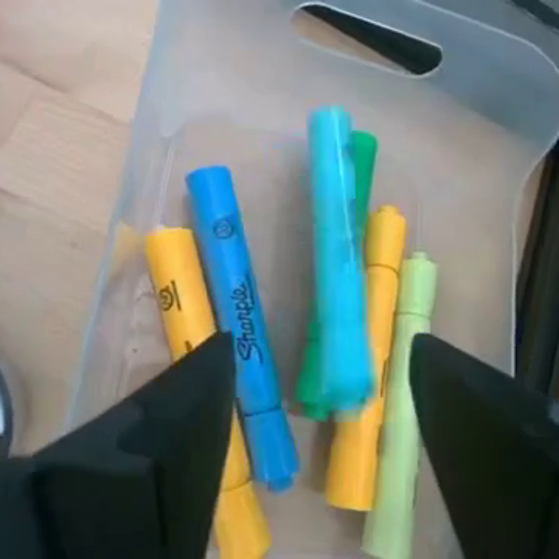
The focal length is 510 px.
closest to claw, the green marker at x=390, y=517 or the blue marker at x=224, y=249: The blue marker.
fingertip distance (the yellow marker at x=173, y=250): 9.0 cm.
